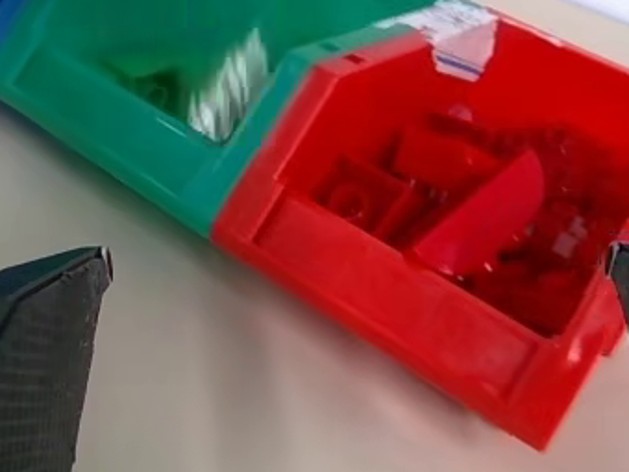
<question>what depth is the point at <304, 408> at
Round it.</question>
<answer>Around 0.22 m.</answer>
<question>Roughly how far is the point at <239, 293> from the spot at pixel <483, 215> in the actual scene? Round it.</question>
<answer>Around 0.09 m.</answer>
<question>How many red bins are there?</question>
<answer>One red bin</answer>
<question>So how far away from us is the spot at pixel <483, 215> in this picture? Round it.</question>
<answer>Around 0.24 m.</answer>
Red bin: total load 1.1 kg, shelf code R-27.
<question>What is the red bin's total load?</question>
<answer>The red bin's total load is 1.1 kg.</answer>
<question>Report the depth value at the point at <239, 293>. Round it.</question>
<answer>Around 0.26 m.</answer>
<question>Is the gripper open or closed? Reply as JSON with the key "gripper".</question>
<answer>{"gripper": "open"}</answer>
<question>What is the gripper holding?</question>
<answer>The gripper isn't holding anything.</answer>
